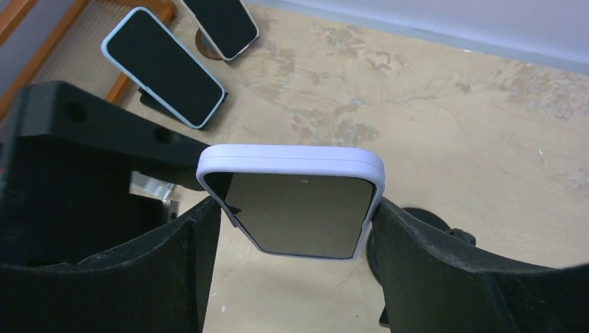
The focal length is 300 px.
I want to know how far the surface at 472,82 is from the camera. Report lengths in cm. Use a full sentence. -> The surface at 472,82 lies at roughly 44.6 cm from the camera.
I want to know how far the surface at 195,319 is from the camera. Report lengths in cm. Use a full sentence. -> The surface at 195,319 lies at roughly 10.8 cm from the camera.
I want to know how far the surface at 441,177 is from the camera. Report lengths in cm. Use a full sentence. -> The surface at 441,177 lies at roughly 40.5 cm from the camera.
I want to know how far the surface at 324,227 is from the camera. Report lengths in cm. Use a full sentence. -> The surface at 324,227 lies at roughly 15.5 cm from the camera.
